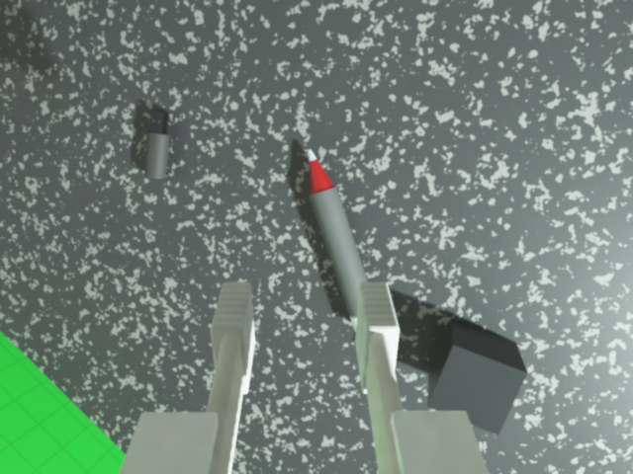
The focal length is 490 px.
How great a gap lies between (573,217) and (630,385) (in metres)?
0.09

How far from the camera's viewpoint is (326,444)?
29.6 cm

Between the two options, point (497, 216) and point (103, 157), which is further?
point (103, 157)

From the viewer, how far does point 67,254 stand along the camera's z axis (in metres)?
0.31

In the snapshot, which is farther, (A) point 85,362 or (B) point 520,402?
(A) point 85,362

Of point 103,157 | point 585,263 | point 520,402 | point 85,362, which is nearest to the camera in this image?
point 585,263

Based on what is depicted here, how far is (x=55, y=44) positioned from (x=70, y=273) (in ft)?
0.46

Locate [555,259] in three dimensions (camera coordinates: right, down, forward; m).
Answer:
(0.119, 0.011, 0.244)

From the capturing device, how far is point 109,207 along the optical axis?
0.30 meters

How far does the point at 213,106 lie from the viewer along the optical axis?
0.27 metres

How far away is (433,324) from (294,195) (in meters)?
0.10

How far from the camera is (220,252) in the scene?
287 mm

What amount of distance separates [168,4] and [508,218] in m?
0.21

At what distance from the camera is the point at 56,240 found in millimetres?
313

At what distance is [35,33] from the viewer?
0.942 ft

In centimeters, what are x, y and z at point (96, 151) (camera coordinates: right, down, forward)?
(-13.2, -5.1, 29.3)

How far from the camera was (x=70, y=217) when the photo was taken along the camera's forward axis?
30.7cm
